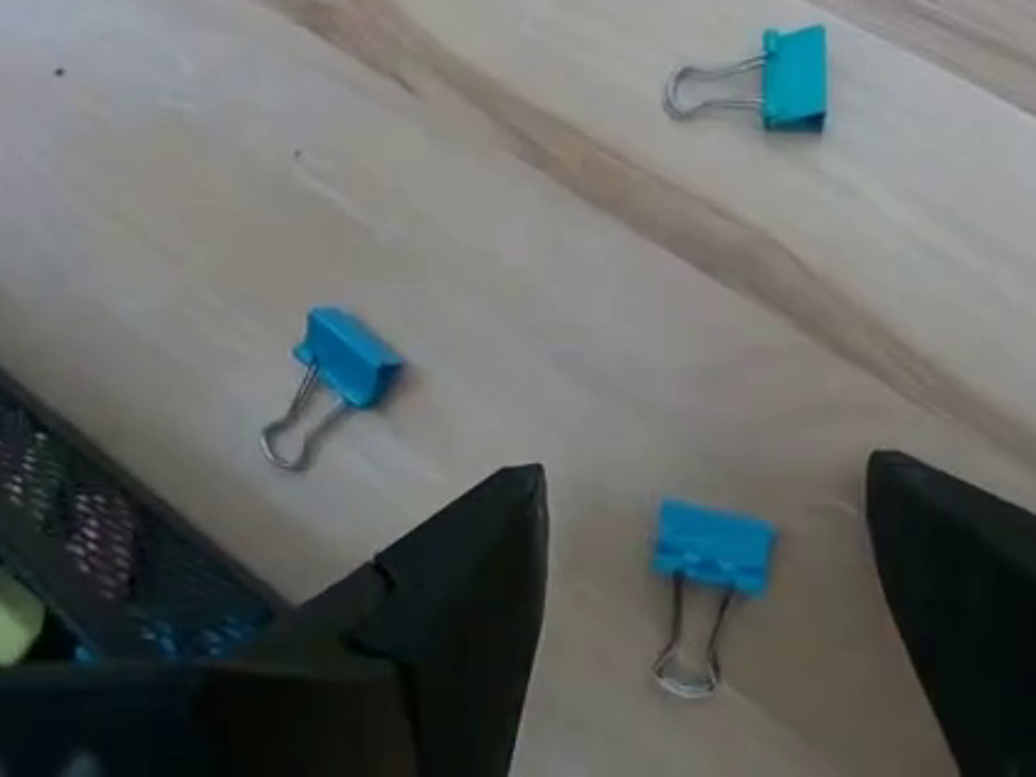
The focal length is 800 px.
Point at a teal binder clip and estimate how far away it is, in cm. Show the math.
Pixel: (790, 60)
Endpoints: (672, 78), (827, 78)
Size in the image = 827 - 672 = 155 px
Physical size ≈ 2.6 cm
Depth = focal length · physical size / size in the image = 800 · 2.6 / 155 = 13.4 cm
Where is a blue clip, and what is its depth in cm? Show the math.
Pixel: (346, 358)
Endpoints: (299, 470), (362, 325)
Size in the image = √((362 - 299)² + (470 - 325)²) = 158 px
Physical size ≈ 2.6 cm
Depth = focal length · physical size / size in the image = 800 · 2.6 / 158 = 13.2 cm
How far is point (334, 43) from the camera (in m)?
0.152
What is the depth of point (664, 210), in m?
0.133
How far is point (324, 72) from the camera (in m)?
0.151
